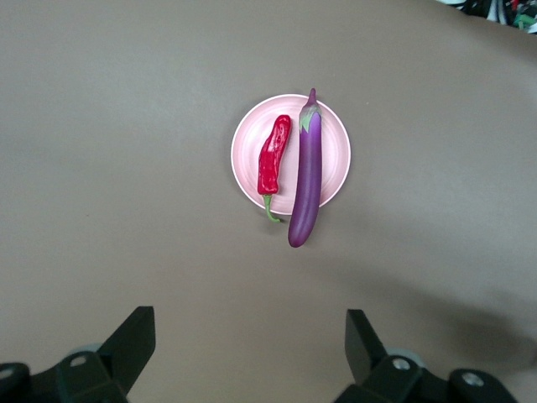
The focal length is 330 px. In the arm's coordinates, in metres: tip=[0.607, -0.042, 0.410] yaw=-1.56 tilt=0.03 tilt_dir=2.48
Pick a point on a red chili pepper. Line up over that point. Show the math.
Red chili pepper: at (273, 149)
Spot straight below the gripper: (269, 216)
Offset right in the picture ~ 0.009 m
Offset up in the picture ~ 0.113 m
Picture right, in the arm's axes = (cos(yaw), sin(yaw)) = (cos(-1.56), sin(-1.56)) = (0.011, -1.000)
Picture up, in the arm's axes = (-sin(yaw), cos(yaw)) = (1.000, 0.011)
Move = offset right * picture right + offset up * picture up = 0.009 * (0.011, -1.000) + 0.113 * (1.000, 0.011) = (0.113, -0.008) m
New position = tip + move = (0.607, -0.042) + (0.113, -0.008) = (0.720, -0.050) m
Distance to move = sqrt(0.113**2 + (-0.008)**2) = 0.113 m
Already lined up (within 0.02 m)? 0.113 >= 0.02, so no
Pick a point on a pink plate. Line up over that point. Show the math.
Pink plate: at (252, 132)
Spot straight below the gripper: (269, 216)
Offset right in the picture ~ -0.025 m
Offset up in the picture ~ 0.144 m
Picture right, in the arm's axes = (cos(yaw), sin(yaw)) = (cos(-1.56), sin(-1.56)) = (0.011, -1.000)
Picture up, in the arm's axes = (-sin(yaw), cos(yaw)) = (1.000, 0.011)
Move = offset right * picture right + offset up * picture up = -0.025 * (0.011, -1.000) + 0.144 * (1.000, 0.011) = (0.144, 0.027) m
New position = tip + move = (0.607, -0.042) + (0.144, 0.027) = (0.751, -0.015) m
Distance to move = sqrt(0.144**2 + 0.027**2) = 0.147 m
Already lined up (within 0.02 m)? 0.147 >= 0.02, so no
